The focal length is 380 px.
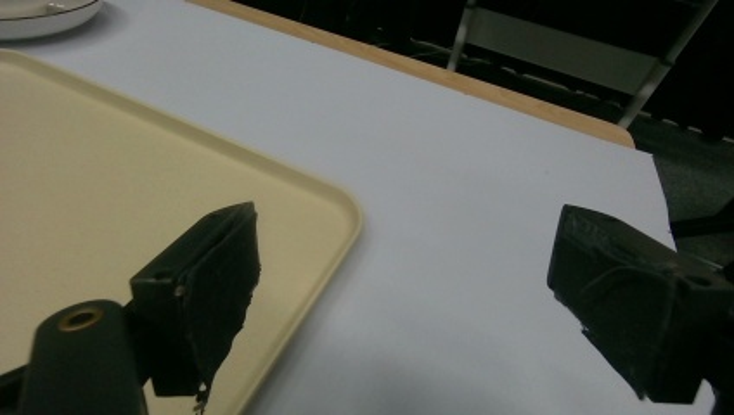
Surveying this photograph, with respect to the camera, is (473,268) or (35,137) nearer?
(473,268)

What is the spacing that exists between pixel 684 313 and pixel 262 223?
0.713 feet

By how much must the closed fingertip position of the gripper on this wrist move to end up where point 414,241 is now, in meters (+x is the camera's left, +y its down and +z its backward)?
(-0.024, 0.016, -0.141)

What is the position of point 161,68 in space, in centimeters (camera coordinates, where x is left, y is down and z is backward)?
(20.2, -13.8, -37.0)

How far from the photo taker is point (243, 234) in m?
0.08

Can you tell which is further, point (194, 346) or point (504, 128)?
point (504, 128)

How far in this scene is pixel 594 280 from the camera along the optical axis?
78 millimetres

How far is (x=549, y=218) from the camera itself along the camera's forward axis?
288mm

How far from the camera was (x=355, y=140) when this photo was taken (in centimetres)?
32.5

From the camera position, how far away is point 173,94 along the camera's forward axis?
1.117ft

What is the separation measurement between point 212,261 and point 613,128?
51.3 centimetres

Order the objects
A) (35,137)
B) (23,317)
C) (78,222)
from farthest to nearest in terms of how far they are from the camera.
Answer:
(35,137), (78,222), (23,317)

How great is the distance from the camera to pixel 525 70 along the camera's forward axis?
6.286 ft

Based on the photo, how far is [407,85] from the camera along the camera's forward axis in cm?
41.3

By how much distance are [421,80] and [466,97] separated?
2.16 inches

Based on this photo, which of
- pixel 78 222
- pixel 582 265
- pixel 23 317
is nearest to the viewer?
pixel 582 265

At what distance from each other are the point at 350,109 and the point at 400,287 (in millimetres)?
199

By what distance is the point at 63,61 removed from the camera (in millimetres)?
354

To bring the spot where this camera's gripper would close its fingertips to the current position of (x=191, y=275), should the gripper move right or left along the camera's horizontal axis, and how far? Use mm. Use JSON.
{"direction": "left", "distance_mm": 38}

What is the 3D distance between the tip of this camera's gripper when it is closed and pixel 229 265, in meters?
0.05

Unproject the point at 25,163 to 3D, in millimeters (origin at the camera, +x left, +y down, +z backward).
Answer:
(229, -29, -251)

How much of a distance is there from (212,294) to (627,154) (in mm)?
422

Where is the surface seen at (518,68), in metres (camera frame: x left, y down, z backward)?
(-0.780, -0.713, -1.921)

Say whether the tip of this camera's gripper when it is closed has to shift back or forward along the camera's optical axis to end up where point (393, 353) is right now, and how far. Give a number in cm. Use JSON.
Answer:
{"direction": "forward", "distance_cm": 8.3}

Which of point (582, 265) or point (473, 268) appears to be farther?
point (473, 268)

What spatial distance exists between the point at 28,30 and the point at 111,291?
0.32 meters

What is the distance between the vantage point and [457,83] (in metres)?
0.48
